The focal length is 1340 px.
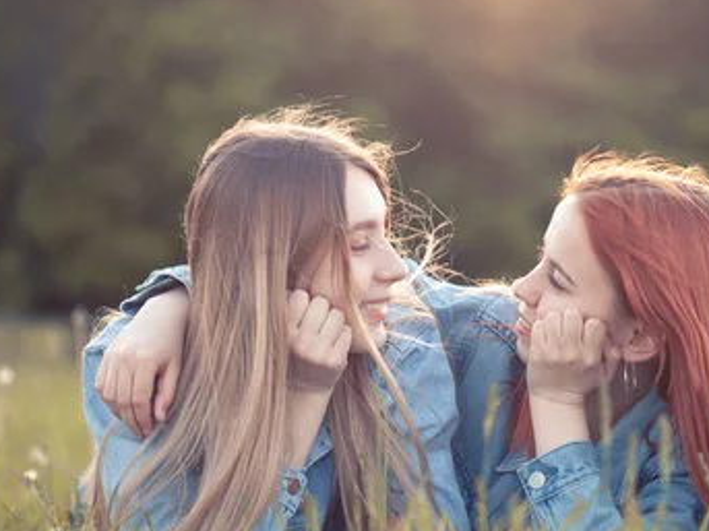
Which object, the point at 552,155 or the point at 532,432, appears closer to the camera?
the point at 532,432

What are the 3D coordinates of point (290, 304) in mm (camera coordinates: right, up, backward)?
(-140, -87, -2970)

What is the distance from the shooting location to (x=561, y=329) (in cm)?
289

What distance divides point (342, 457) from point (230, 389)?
30cm

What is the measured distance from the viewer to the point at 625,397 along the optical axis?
3.20 metres

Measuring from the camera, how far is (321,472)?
3.10 metres

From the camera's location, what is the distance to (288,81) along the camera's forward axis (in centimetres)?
1435

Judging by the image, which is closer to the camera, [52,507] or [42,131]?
[52,507]

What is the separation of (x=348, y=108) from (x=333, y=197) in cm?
1082

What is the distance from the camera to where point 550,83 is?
14.0 m

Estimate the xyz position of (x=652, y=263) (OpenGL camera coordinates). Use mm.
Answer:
(667, 5, -2972)

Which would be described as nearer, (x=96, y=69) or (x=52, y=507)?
(x=52, y=507)

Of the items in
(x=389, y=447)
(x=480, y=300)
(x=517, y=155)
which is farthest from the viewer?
(x=517, y=155)

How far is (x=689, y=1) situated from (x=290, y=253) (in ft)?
40.4

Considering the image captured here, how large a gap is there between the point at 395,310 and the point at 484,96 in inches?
436

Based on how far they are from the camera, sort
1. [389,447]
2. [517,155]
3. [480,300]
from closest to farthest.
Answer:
1. [389,447]
2. [480,300]
3. [517,155]

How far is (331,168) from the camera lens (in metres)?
3.10

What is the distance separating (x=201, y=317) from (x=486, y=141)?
11.2 metres

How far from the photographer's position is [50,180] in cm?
1481

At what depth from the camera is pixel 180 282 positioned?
10.7 feet

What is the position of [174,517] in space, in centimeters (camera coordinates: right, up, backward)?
(-38, -54, -290)

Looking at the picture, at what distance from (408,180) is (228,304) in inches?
433

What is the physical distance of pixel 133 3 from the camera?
1495 cm
